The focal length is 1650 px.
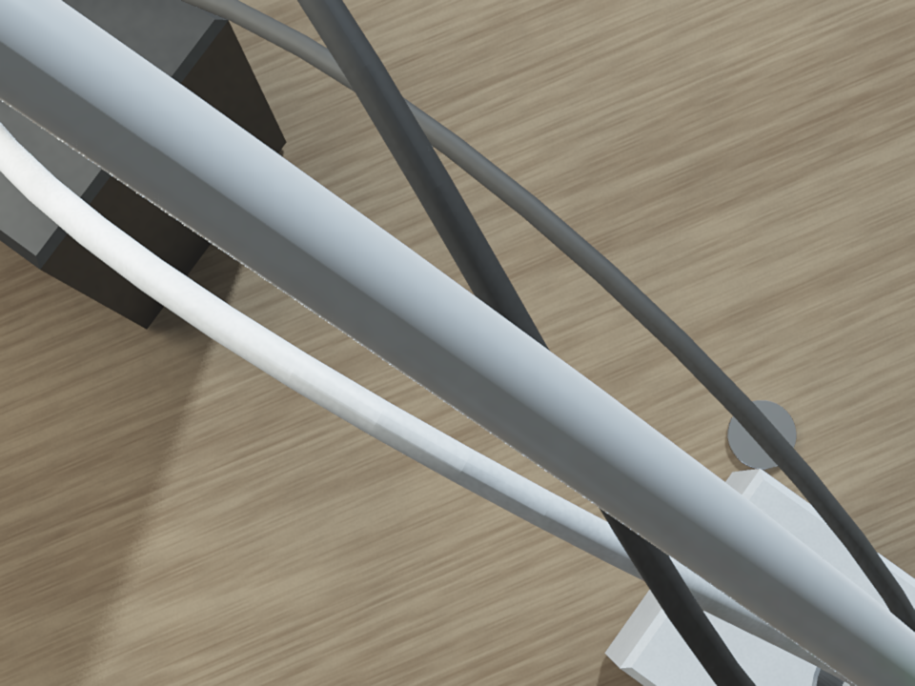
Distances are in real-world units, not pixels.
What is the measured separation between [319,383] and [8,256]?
11.43 inches

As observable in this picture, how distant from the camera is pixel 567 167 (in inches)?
19.36

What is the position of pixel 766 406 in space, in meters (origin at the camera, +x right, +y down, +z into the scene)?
(0.090, 0.019, 0.483)

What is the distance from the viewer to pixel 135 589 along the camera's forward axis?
1.574 ft

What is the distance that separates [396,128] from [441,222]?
12mm

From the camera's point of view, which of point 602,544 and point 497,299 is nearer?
point 497,299

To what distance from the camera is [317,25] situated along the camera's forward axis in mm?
196

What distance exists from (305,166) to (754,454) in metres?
0.157

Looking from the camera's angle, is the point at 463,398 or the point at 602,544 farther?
the point at 602,544

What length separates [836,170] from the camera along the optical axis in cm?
49.2

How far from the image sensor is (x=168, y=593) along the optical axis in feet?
1.574

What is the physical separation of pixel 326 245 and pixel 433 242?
0.332 m

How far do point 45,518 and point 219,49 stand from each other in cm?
17.3

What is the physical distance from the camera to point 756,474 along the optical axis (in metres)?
0.437

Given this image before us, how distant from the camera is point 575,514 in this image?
231mm

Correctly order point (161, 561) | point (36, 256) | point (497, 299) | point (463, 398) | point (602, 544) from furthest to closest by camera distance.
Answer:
point (161, 561), point (36, 256), point (602, 544), point (497, 299), point (463, 398)

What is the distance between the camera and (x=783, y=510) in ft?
1.422

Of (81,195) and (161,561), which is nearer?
(81,195)

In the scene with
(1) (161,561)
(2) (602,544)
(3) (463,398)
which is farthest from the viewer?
(1) (161,561)

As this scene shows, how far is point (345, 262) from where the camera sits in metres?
0.159

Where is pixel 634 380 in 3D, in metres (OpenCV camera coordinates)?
(0.052, 0.011, 0.486)

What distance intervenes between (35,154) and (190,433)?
0.141m

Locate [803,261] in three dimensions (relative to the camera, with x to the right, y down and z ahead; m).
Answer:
(0.103, -0.024, 0.489)
